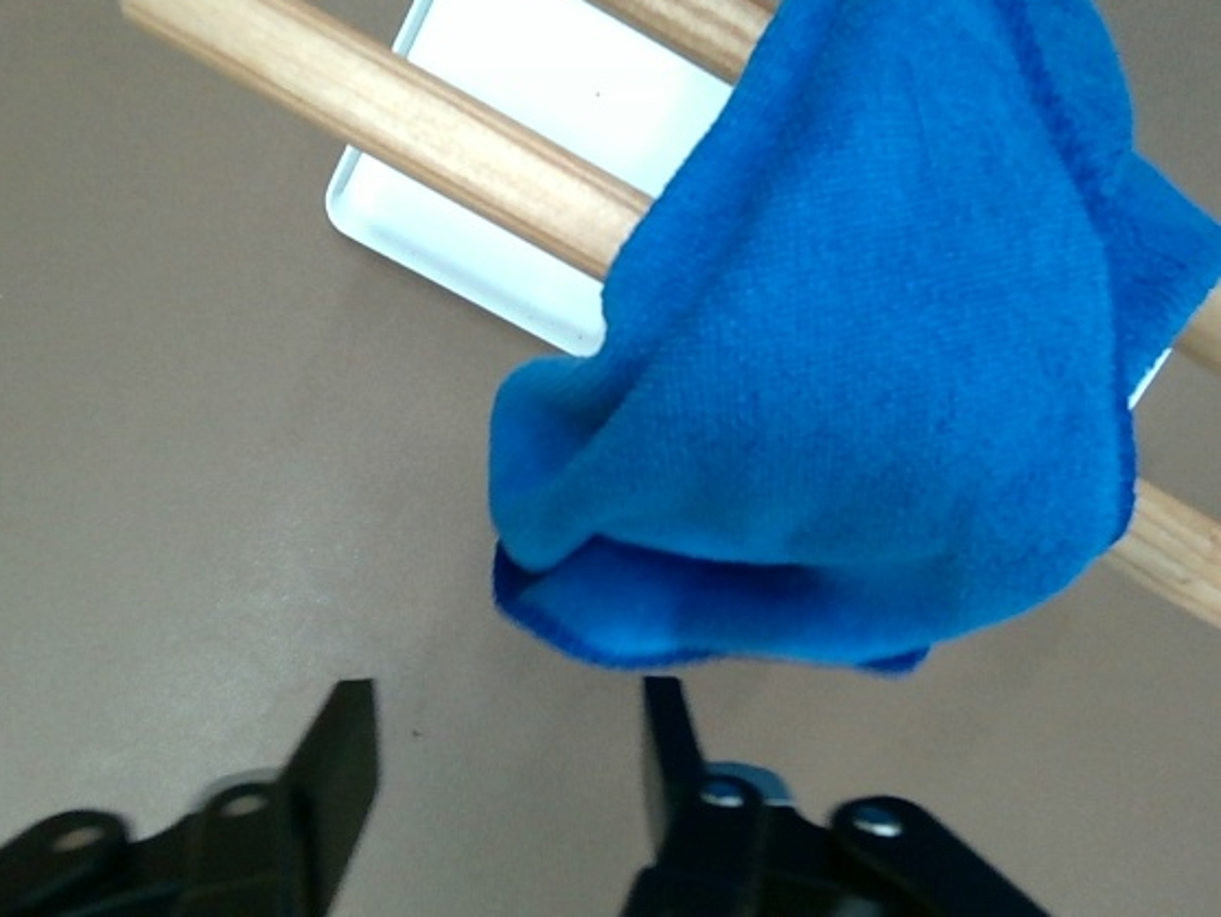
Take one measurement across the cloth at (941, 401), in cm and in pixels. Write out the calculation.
Actual span ≈ 8.2 cm
Endpoints: (660, 198), (1123, 532)
Apparent span = √((1123 − 660)² + (532 − 198)²) = 571 px
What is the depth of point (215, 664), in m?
0.286
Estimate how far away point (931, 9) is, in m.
0.120
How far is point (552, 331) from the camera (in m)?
0.257
